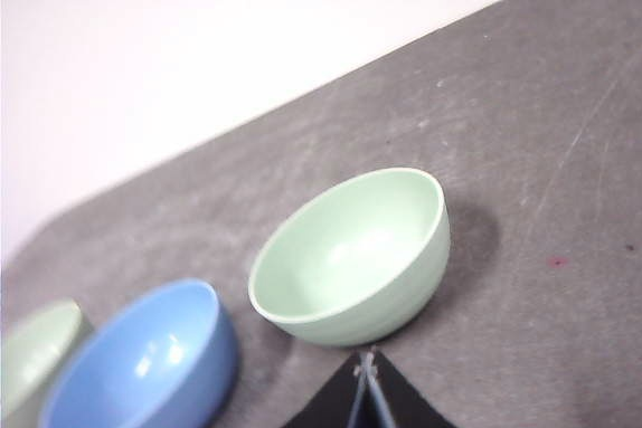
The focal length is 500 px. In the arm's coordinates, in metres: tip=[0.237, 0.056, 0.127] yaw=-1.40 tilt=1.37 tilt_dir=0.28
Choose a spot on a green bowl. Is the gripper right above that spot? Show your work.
Green bowl: pixel (352, 258)
Where the gripper would land: below the picture
Error right in the picture: about -0.059 m
Error up in the picture: about 0.220 m
Picture right, in the arm's axes = (cos(yaw), sin(yaw)) = (cos(-1.40), sin(-1.40)) = (0.170, -0.985)
Picture up, in the arm's axes = (-sin(yaw), cos(yaw)) = (0.985, 0.170)
Move = error right * picture right + error up * picture up = -0.059 * (0.170, -0.985) + 0.220 * (0.985, 0.170) = (0.207, 0.096) m
Goal = tip + move = (0.237, 0.056) + (0.207, 0.096) = (0.444, 0.152) m
Length of the move = sqrt(0.207^2 + 0.096^2) = 0.228 m
Lined up (within 0.02 m)? 0.228 >= 0.02, so no
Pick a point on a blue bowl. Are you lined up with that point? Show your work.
Blue bowl: pixel (139, 373)
Where the gripper would land: below the picture
Error right in the picture: about -0.241 m
Error up in the picture: about 0.178 m
Picture right, in the arm's axes = (cos(yaw), sin(yaw)) = (cos(-1.40), sin(-1.40)) = (0.170, -0.985)
Picture up, in the arm's axes = (-sin(yaw), cos(yaw)) = (0.985, 0.170)
Move = error right * picture right + error up * picture up = -0.241 * (0.170, -0.985) + 0.178 * (0.985, 0.170) = (0.134, 0.268) m
Goal = tip + move = (0.237, 0.056) + (0.134, 0.268) = (0.371, 0.324) m
Length of the move = sqrt(0.134^2 + 0.268^2) = 0.300 m
Lined up (within 0.02 m)? 0.300 >= 0.02, so no
